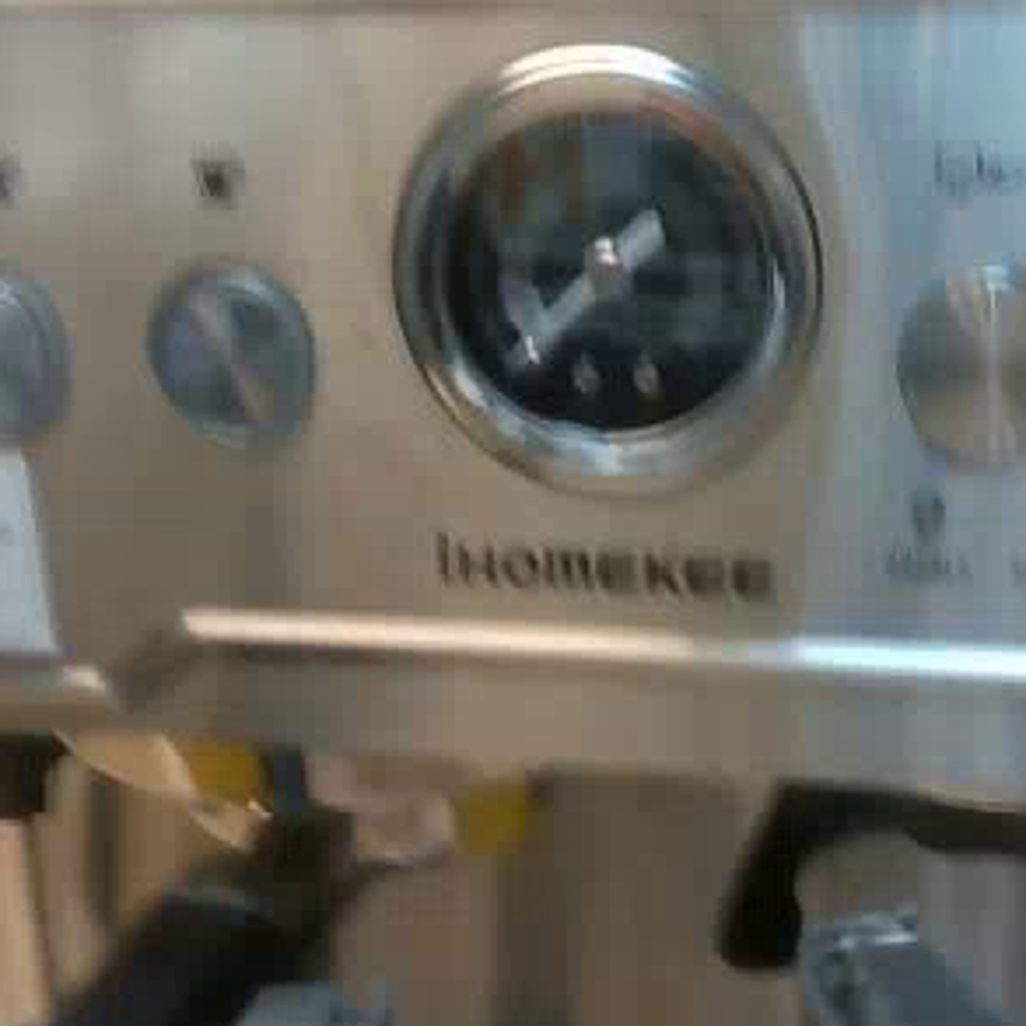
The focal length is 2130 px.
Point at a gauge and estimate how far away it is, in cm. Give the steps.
Pixel: (607, 229)
Opposite edges: (605, 50), (605, 481)
Span in the image = 481 - 50 = 431 px
Physical span ≈ 4.7 cm
Depth = focal length · physical span / span in the image = 2130 · 4.7 / 431 = 23.2 cm
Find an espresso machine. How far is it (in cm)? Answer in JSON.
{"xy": [842, 358], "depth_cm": 23.2}
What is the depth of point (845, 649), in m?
0.242
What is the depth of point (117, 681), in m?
0.265
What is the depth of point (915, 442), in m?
0.233
